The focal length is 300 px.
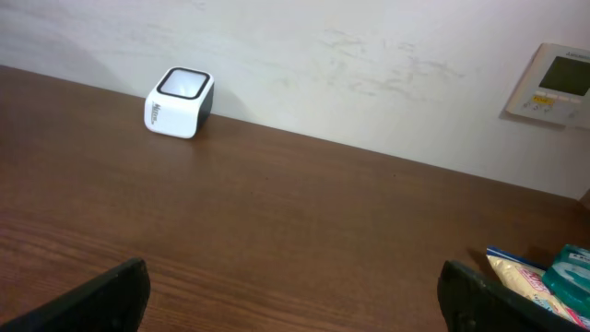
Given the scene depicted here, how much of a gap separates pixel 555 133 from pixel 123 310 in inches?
29.55

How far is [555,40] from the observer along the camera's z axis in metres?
0.504

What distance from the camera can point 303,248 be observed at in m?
0.345

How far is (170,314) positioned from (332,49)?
1.607 feet

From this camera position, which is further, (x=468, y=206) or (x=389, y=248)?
(x=468, y=206)

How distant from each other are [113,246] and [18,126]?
1.020 feet

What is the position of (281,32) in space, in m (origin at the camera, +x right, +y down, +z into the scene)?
(-0.020, -0.244, 0.552)

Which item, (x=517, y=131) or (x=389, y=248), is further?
(x=517, y=131)

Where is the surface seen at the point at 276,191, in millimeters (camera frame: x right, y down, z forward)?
(-23, 38, 434)

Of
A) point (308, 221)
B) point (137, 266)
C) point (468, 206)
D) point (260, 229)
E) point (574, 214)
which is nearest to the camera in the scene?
point (137, 266)

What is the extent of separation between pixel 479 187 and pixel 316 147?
1.080 ft

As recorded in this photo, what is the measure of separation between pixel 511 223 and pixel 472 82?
25.9cm

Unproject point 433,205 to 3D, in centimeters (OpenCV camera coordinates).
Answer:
(23.2, 6.6, 48.9)

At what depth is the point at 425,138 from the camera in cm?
61.0

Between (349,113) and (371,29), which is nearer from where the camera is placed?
(371,29)

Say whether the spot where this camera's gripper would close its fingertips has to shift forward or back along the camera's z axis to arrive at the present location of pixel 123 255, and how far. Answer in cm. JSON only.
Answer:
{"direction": "forward", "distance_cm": 19.4}

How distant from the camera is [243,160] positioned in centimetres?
49.0

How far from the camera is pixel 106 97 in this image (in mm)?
601

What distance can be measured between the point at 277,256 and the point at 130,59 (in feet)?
1.729

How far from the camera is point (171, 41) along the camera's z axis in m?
0.582

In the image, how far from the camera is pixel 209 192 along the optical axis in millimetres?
402

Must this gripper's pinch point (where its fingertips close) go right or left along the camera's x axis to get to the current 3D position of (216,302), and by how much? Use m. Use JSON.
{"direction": "left", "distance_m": 0.068}

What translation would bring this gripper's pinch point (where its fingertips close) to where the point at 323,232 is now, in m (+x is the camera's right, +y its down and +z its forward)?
(0.039, 0.050, 0.280)

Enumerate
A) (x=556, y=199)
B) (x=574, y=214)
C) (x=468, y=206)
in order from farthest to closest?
(x=556, y=199) > (x=574, y=214) > (x=468, y=206)

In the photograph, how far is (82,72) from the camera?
63.3 centimetres

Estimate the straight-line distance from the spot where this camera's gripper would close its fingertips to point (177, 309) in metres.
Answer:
0.207

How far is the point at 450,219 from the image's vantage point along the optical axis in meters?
0.460
